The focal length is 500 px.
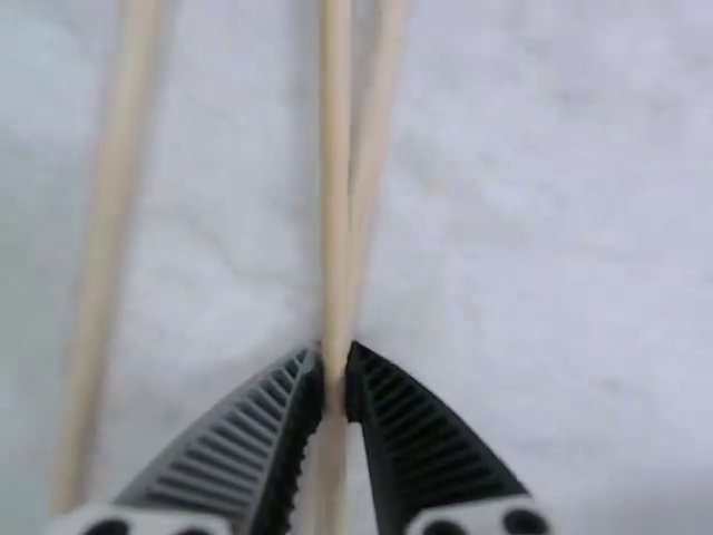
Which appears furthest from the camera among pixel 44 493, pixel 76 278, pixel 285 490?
pixel 44 493

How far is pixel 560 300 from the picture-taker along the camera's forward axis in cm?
12.3

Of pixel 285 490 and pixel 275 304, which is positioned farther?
pixel 275 304

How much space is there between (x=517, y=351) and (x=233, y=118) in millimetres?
88

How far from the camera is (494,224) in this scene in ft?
0.382

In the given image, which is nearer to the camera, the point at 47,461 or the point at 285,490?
the point at 285,490

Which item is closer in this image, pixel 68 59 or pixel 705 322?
pixel 68 59

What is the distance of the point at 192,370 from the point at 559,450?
102mm

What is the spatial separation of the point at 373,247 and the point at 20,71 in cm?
8.3

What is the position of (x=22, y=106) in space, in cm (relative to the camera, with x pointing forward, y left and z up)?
(10.6, 7.1, 3.4)

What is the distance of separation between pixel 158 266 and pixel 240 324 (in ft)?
0.078

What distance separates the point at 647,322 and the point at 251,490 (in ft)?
0.332

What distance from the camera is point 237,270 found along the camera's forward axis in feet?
0.395

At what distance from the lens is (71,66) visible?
0.104 metres

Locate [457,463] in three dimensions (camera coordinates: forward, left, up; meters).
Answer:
(0.090, -0.018, -0.035)

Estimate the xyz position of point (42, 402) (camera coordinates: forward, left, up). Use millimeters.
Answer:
(134, 83, -36)

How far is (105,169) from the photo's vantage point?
111 mm

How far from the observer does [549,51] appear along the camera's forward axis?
0.340ft

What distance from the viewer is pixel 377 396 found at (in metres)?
0.108

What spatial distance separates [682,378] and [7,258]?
0.558 ft

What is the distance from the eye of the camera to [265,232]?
0.117 meters

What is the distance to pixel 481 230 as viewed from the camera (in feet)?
0.384

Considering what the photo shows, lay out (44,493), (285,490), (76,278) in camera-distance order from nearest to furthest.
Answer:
(285,490) → (76,278) → (44,493)
